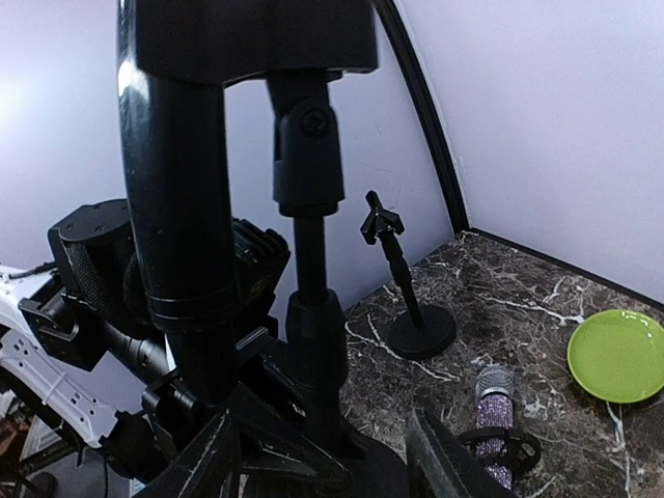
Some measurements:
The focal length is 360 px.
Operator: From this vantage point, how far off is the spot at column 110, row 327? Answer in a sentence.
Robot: I'd say 219mm.
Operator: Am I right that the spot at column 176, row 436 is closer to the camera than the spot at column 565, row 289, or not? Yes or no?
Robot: Yes.
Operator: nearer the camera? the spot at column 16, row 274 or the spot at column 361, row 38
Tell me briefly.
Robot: The spot at column 361, row 38, I think.
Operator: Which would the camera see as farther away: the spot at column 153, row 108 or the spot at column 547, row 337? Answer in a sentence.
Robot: It's the spot at column 547, row 337.
